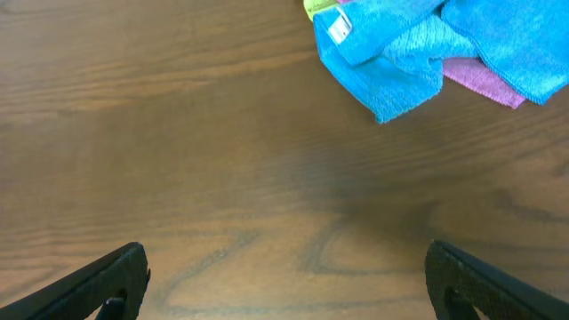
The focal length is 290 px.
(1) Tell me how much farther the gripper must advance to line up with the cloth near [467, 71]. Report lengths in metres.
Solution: 0.223 m
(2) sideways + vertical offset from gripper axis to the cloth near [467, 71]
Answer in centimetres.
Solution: Right 18.2 cm / up 3.2 cm
